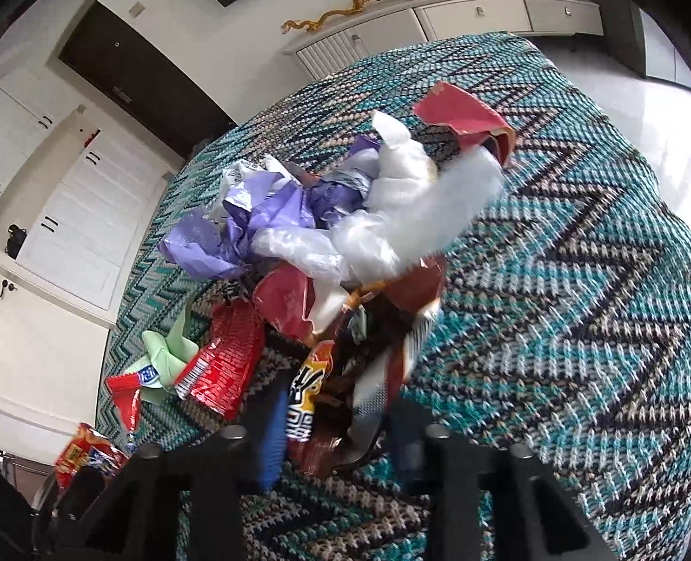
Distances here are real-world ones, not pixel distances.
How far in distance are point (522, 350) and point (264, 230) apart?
0.398ft

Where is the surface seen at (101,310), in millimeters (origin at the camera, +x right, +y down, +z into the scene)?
(-1692, 167, 1448)

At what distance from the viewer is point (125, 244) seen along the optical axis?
1729 mm

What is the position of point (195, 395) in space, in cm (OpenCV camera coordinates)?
(-8.3, 6.2, 13.3)

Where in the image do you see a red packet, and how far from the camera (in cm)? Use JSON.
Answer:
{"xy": [460, 110], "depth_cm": 13.6}

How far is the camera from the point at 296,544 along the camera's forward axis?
95mm

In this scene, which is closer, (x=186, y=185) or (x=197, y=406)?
(x=197, y=406)

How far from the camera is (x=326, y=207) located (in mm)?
147

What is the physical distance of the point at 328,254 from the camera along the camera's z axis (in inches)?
4.49

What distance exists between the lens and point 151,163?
6.683 ft

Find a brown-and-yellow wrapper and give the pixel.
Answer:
[325,410]

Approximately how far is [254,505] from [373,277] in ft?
0.451

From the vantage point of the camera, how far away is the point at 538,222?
117 mm

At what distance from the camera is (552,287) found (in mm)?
102

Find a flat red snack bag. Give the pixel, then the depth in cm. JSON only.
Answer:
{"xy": [228, 368], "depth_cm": 14.6}

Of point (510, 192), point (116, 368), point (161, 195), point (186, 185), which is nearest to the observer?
point (510, 192)

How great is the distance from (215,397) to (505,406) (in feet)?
0.463

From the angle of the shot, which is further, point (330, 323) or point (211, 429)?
point (211, 429)

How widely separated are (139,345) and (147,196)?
2.450 meters

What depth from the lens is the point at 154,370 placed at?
15.2 centimetres
